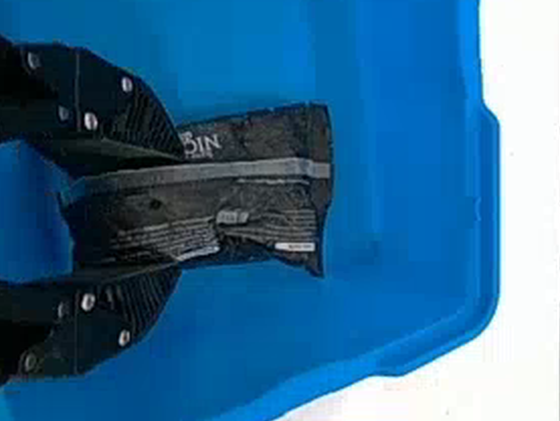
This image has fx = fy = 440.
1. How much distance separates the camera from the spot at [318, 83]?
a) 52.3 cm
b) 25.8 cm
b
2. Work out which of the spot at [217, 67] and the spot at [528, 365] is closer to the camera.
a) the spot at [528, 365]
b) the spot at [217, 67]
b
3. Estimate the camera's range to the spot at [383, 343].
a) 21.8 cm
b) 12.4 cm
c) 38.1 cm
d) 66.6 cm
a
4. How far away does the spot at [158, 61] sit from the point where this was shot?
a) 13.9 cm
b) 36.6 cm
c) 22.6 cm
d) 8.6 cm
c
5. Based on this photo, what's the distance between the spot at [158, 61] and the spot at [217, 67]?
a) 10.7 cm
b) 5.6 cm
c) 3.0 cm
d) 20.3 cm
c
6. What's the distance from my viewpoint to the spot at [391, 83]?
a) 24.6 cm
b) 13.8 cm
a
